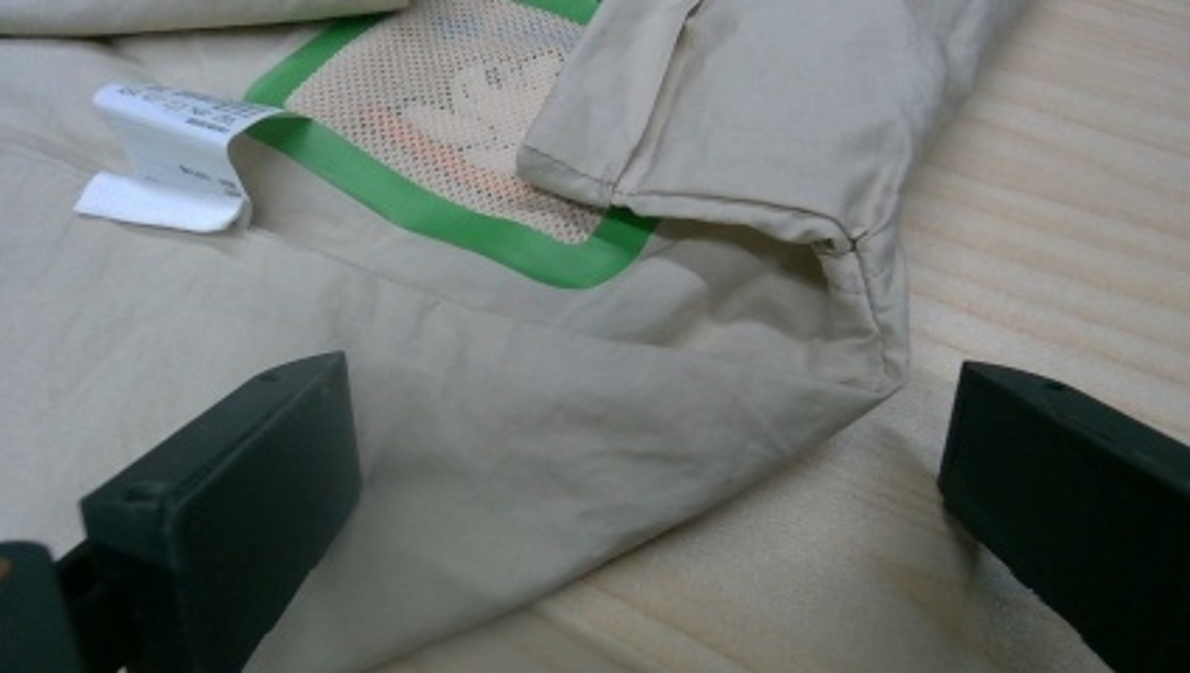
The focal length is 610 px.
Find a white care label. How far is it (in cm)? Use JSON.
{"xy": [175, 124], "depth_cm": 10.5}
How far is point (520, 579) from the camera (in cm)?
8.6
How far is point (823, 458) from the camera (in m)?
0.099
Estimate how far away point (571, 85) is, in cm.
11.5
